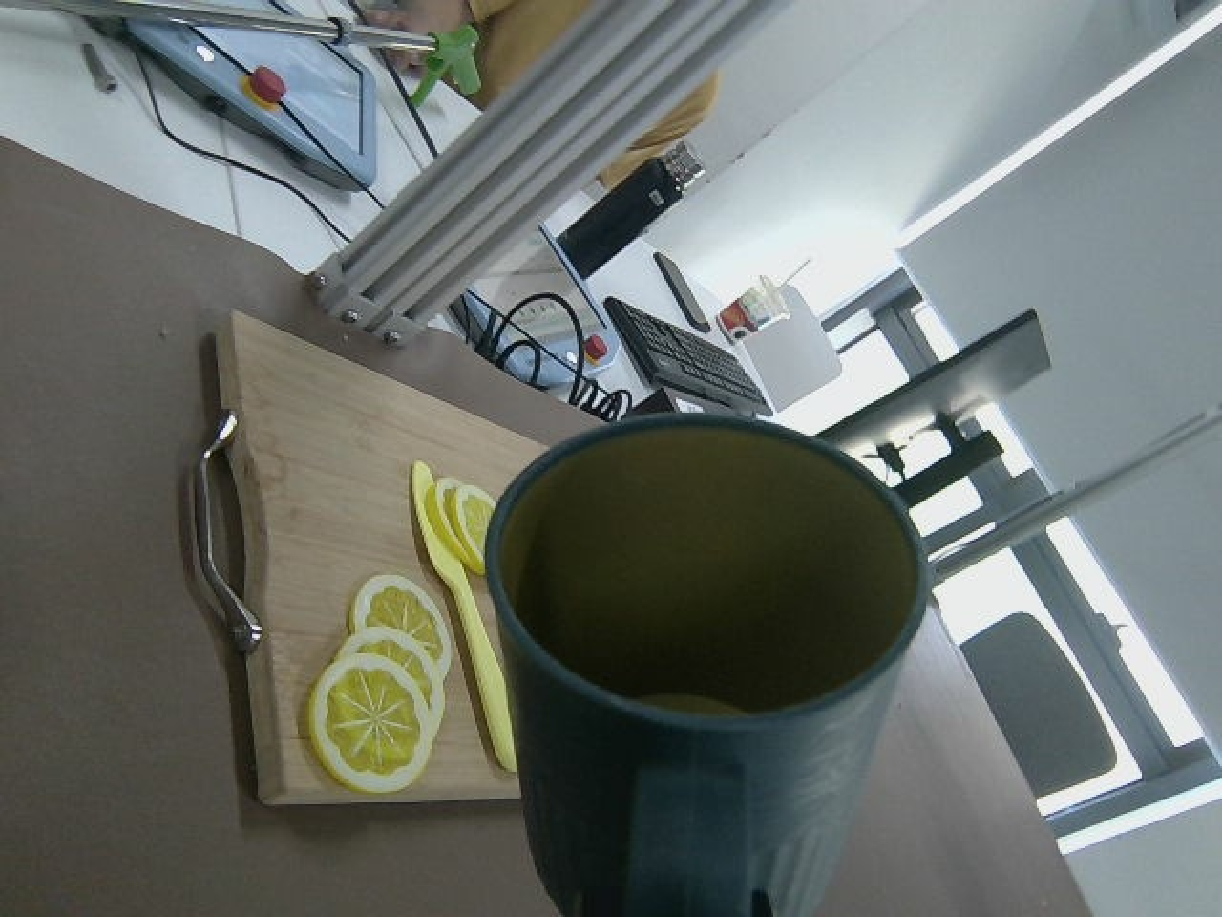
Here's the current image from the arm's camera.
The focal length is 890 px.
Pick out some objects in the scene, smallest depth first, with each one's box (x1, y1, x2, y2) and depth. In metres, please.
- yellow lemon slice: [309, 653, 433, 793]; 0.361 m
- yellow lemon slice: [336, 625, 445, 732]; 0.393 m
- yellow lemon slice: [349, 575, 453, 678]; 0.418 m
- wooden cutting board: [218, 313, 544, 804]; 0.434 m
- yellow plastic knife: [411, 460, 517, 772]; 0.435 m
- yellow lemon slice: [424, 478, 475, 567]; 0.475 m
- yellow lemon slice: [447, 483, 496, 575]; 0.495 m
- computer monitor: [819, 309, 1050, 453]; 1.050 m
- green plastic clamp: [411, 25, 481, 105]; 1.064 m
- black bottle: [558, 143, 705, 277]; 1.172 m
- black keyboard: [605, 298, 771, 415]; 1.294 m

